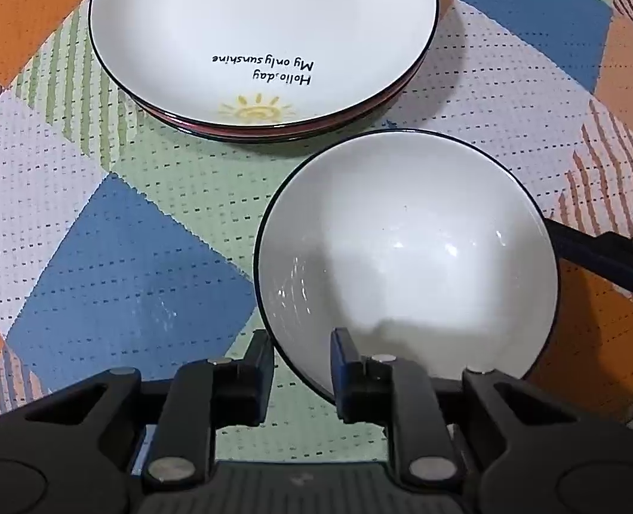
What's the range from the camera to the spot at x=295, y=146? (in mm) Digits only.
253

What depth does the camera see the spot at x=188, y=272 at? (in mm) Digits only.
238

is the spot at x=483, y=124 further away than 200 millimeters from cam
Yes.

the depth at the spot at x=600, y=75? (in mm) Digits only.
277

